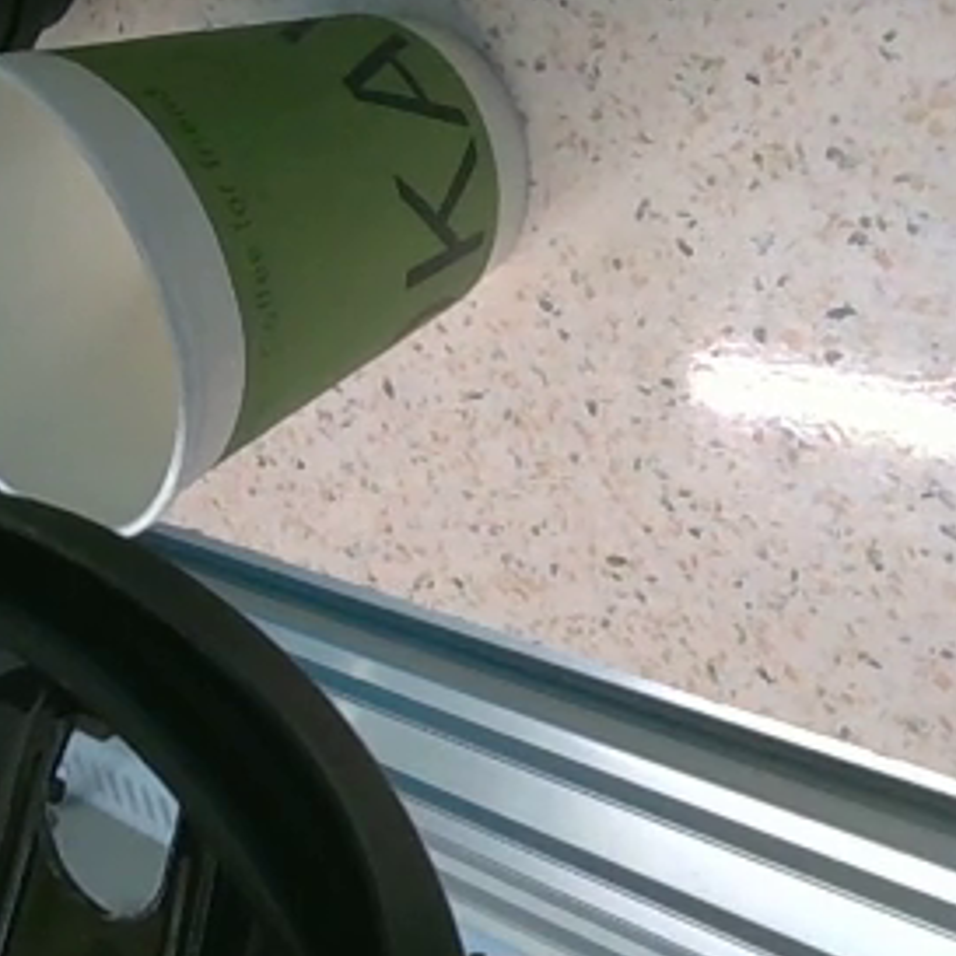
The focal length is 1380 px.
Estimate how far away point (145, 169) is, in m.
0.21
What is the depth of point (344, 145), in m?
0.24
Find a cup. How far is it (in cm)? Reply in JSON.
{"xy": [152, 239], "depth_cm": 20.6}
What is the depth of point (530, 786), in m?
0.38
